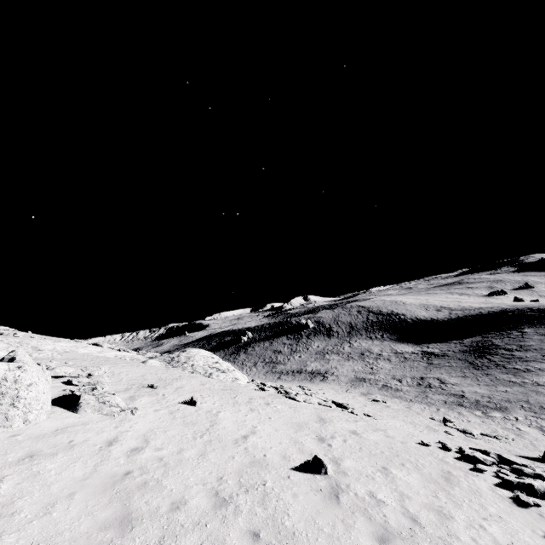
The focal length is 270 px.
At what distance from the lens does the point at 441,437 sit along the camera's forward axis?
17234mm

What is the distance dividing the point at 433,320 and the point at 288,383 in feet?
162

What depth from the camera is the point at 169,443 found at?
9.86 meters

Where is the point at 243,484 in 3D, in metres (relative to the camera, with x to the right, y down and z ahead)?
(-0.82, 6.12, 7.85)

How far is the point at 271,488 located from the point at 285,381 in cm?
4787

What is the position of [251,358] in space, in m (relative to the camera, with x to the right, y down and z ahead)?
(-5.90, 24.22, 77.12)

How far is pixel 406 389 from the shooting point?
38.0m

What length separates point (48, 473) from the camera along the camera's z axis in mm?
7320

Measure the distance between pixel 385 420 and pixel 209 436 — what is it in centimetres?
1519

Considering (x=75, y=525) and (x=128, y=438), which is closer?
(x=75, y=525)

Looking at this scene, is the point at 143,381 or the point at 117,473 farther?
the point at 143,381

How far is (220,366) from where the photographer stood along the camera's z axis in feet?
88.3

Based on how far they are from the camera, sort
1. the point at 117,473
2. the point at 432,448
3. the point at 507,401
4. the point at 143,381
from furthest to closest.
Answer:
the point at 507,401, the point at 143,381, the point at 432,448, the point at 117,473

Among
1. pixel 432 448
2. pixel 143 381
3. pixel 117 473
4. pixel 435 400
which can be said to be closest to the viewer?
pixel 117 473

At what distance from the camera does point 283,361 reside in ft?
229

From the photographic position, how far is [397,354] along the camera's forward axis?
59344 mm

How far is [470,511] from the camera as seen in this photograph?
7.77m

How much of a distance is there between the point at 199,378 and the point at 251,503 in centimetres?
1542

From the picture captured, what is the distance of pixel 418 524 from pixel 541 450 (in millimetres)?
17593

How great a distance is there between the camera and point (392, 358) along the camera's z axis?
5656 centimetres

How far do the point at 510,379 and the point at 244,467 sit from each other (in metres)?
39.1

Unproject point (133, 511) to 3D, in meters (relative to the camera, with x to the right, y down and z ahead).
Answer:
(-3.26, 5.59, 6.38)

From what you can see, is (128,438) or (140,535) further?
(128,438)
